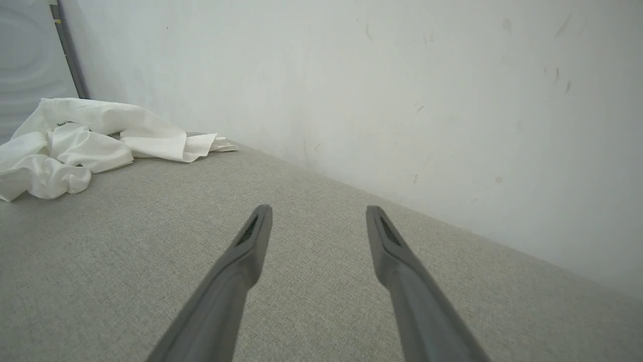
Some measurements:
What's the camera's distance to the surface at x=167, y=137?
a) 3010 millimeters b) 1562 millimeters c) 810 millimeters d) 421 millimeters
d) 421 millimeters
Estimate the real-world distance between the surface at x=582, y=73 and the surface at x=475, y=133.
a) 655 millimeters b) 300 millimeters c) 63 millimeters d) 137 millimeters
d) 137 millimeters
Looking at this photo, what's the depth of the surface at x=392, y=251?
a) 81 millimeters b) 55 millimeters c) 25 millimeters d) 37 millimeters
a) 81 millimeters
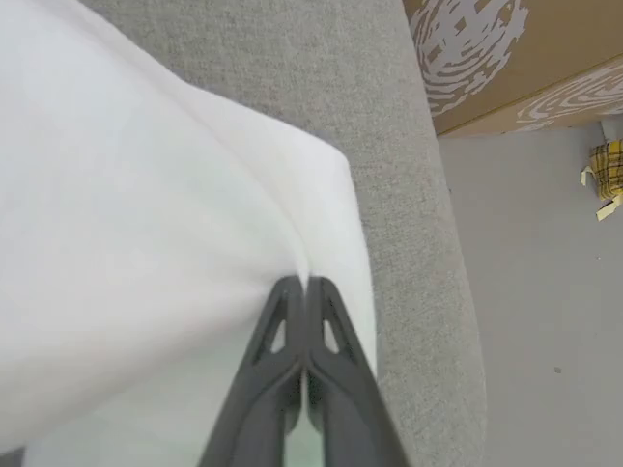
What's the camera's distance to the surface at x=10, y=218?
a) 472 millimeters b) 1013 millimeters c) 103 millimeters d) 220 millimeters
c) 103 millimeters
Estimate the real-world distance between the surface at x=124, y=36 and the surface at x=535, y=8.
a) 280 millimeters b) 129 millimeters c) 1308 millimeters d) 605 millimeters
d) 605 millimeters
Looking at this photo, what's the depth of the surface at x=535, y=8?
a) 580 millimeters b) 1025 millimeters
a) 580 millimeters
